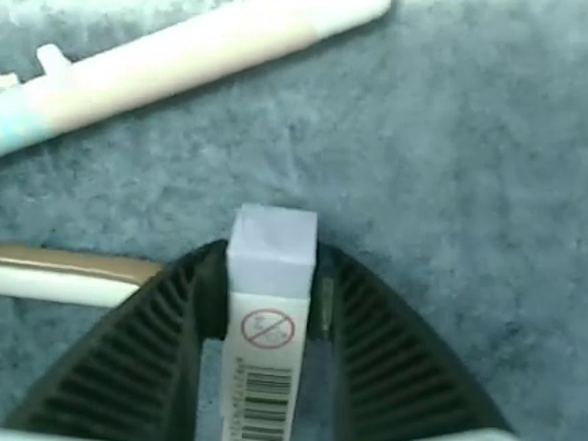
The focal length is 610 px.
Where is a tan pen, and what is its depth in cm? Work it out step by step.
Position in the image: (2, 269)
Edges: (3, 294), (8, 245)
Apparent size = √((8 - 3)² + (294 - 245)²) = 49 px
Actual size ≈ 1.1 cm
Depth = focal length × actual size / apparent size = 610 × 1.1 / 49 = 13.7 cm
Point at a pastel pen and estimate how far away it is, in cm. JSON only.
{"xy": [162, 72], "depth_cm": 11.6}
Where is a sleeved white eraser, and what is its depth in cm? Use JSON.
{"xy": [264, 342], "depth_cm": 12.2}
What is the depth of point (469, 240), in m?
0.139
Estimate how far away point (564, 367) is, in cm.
15.4
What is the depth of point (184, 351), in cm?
9.7
